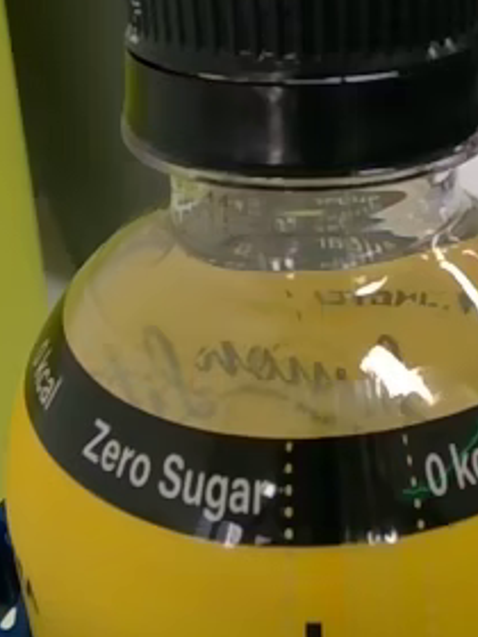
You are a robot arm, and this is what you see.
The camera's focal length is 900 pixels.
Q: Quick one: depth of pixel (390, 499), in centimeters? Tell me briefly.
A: From the lens, pixel (390, 499) is about 8.4 centimeters away.
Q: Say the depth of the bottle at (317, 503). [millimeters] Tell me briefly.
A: The distance between the lens and the bottle at (317, 503) is 84 millimeters.
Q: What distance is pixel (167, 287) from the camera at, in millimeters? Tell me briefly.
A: From where the picture was taken, pixel (167, 287) is about 95 millimeters away.
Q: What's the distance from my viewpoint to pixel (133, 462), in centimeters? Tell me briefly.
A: Relative to the camera, pixel (133, 462) sits at a depth of 9.1 centimeters.
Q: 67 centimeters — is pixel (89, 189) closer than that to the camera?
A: yes
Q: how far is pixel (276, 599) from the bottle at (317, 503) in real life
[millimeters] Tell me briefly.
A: A string stretched from the bottle at (317, 503) to pixel (276, 599) would measure 9 millimeters.
